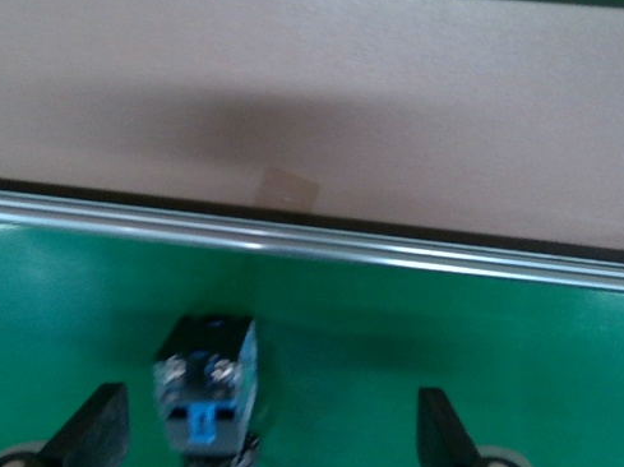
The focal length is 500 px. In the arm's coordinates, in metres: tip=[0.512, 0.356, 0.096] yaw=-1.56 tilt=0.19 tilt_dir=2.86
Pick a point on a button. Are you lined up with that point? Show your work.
Button: at (204, 408)
Spot straight below the gripper: (286, 343)
Gap right in the image ≈ -0.027 m
Gap up in the image ≈ -0.011 m
Image right, in the arm's axes = (cos(yaw), sin(yaw)) = (cos(-1.56), sin(-1.56)) = (0.011, -1.000)
Image up, in the arm's axes = (-sin(yaw), cos(yaw)) = (1.000, 0.011)
Move = gap right · image right + gap up · image up = -0.027 · (0.011, -1.000) + (-0.011) · (1.000, 0.011) = (-0.011, 0.027) m
Target = tip + move = (0.512, 0.356) + (-0.011, 0.027) = (0.501, 0.383) m
Distance to move = √((-0.011)² + 0.027²) = 0.029 m
Lined up (within 0.02 m)? 0.029 ≥ 0.02, so no
